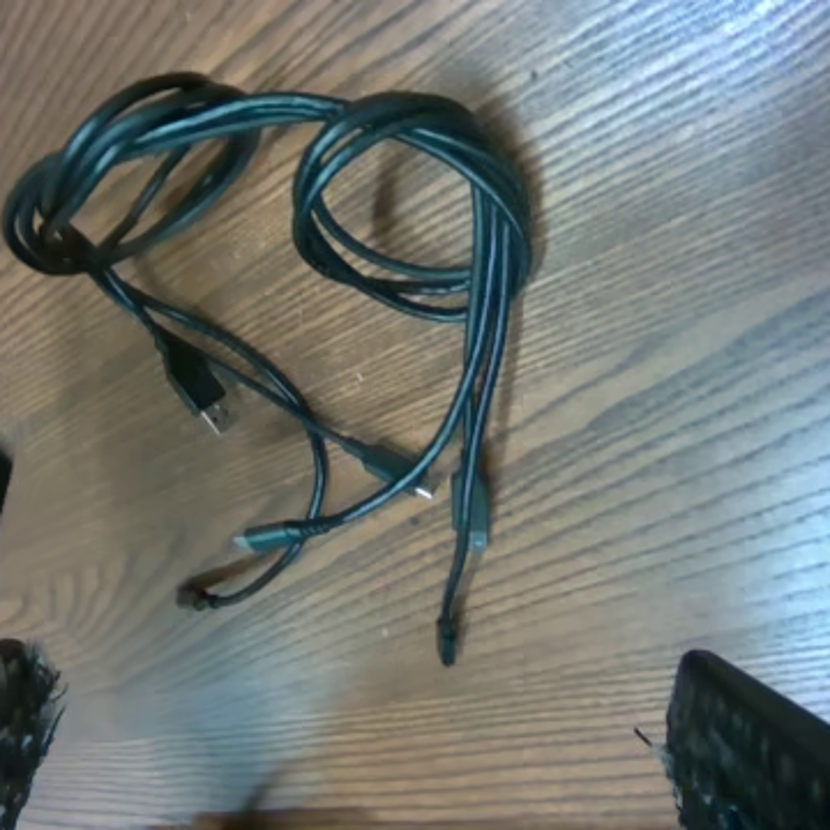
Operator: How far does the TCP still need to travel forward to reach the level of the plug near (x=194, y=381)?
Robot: Close to 232 mm.
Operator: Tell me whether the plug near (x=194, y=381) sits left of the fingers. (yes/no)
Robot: yes
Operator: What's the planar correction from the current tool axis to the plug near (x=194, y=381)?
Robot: Move the gripper 78 mm left and 54 mm down.
